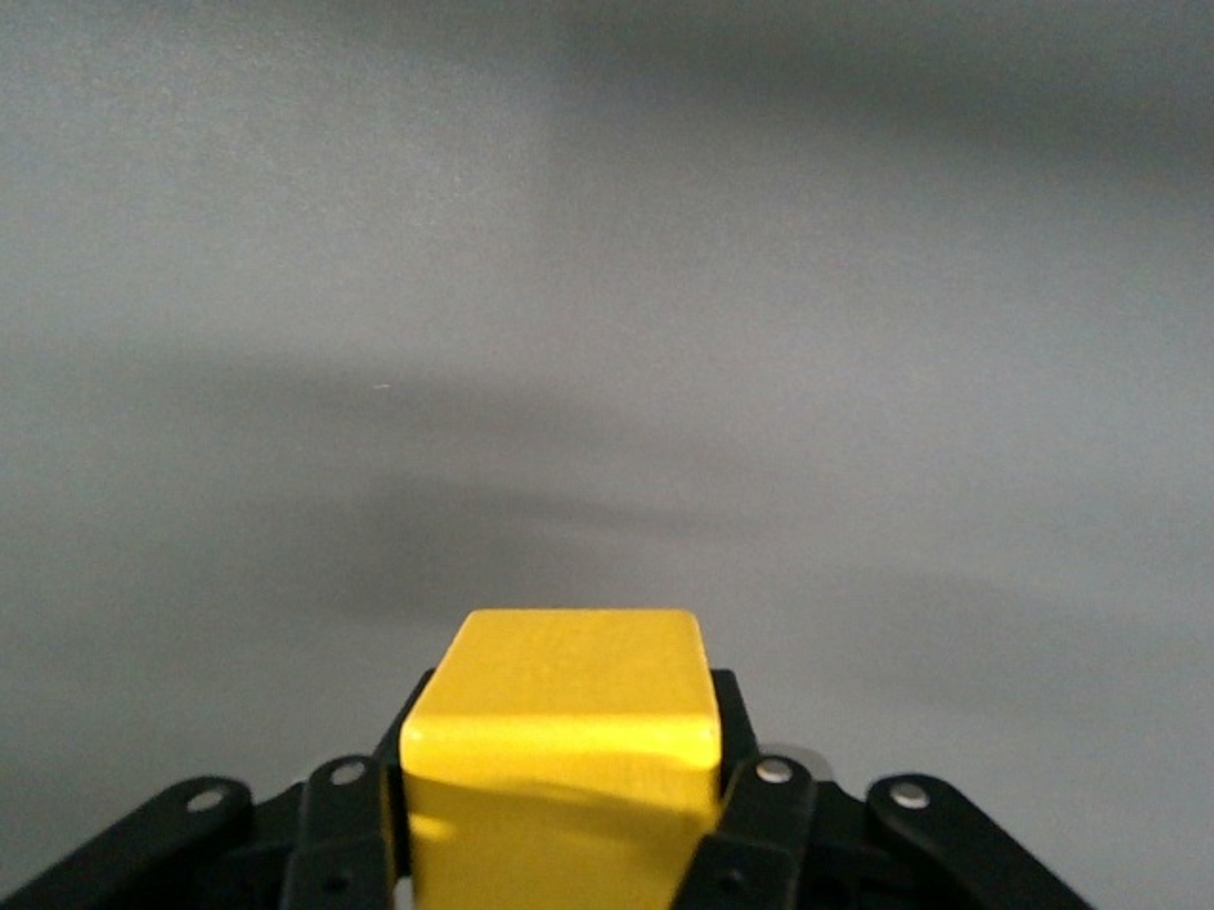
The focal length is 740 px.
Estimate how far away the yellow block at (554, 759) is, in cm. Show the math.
Physical size ≈ 4.8 cm
Endpoints: (403, 759), (719, 759)
Apparent size = 719 − 403 = 316 px
Distance = focal length × physical size / apparent size = 740 × 4.8 / 316 = 11.2 cm
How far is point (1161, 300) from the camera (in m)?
0.306
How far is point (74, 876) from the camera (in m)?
0.092
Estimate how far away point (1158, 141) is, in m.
0.291
